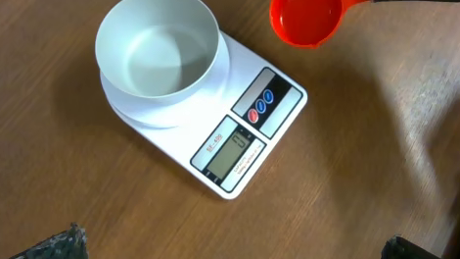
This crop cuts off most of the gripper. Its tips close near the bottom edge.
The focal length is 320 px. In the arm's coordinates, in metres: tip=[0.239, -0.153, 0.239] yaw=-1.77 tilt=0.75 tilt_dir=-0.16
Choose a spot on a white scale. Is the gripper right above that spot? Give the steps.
White scale: pixel (216, 130)
Where the gripper would land: (245, 241)
Offset right in the image ≈ -0.030 m
Offset up in the image ≈ 0.114 m
Image right, in the arm's axes = (cos(yaw), sin(yaw)) = (cos(-1.77), sin(-1.77)) = (-0.198, -0.980)
Image up, in the arm's axes = (-sin(yaw), cos(yaw)) = (0.980, -0.198)
Move = offset right × image right + offset up × image up = -0.030 × (-0.198, -0.980) + 0.114 × (0.980, -0.198) = (0.118, 0.007) m
New position = tip + move = (0.239, -0.153) + (0.118, 0.007) = (0.357, -0.146) m
Length of the move = √(0.118² + 0.007²) = 0.118 m
Lined up (within 0.02 m)? 0.118 ≥ 0.02, so no
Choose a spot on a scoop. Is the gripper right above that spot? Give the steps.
Scoop: pixel (312, 1)
Where the gripper would land: (245, 241)
Offset right in the image ≈ 0.059 m
Offset up in the image ≈ 0.192 m
Image right, in the arm's axes = (cos(yaw), sin(yaw)) = (cos(-1.77), sin(-1.77)) = (-0.198, -0.980)
Image up, in the arm's axes = (-sin(yaw), cos(yaw)) = (0.980, -0.198)
Move = offset right × image right + offset up × image up = 0.059 × (-0.198, -0.980) + 0.192 × (0.980, -0.198) = (0.176, -0.096) m
New position = tip + move = (0.239, -0.153) + (0.176, -0.096) = (0.415, -0.249) m
Length of the move = √(0.176² + (-0.096)²) = 0.200 m
Lined up (within 0.02 m)? 0.200 ≥ 0.02, so no
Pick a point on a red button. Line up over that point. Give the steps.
Red button: pixel (253, 116)
Where the gripper would land: (245, 241)
Offset right in the image ≈ 0.011 m
Offset up in the image ≈ 0.133 m
Image right, in the arm's axes = (cos(yaw), sin(yaw)) = (cos(-1.77), sin(-1.77)) = (-0.198, -0.980)
Image up, in the arm's axes = (-sin(yaw), cos(yaw)) = (0.980, -0.198)
Move = offset right × image right + offset up × image up = 0.011 × (-0.198, -0.980) + 0.133 × (0.980, -0.198) = (0.128, -0.037) m
New position = tip + move = (0.239, -0.153) + (0.128, -0.037) = (0.367, -0.190) m
Length of the move = √(0.128² + (-0.037)²) = 0.133 m
Lined up before moving (within 0.02 m)? 0.133 ≥ 0.02, so no
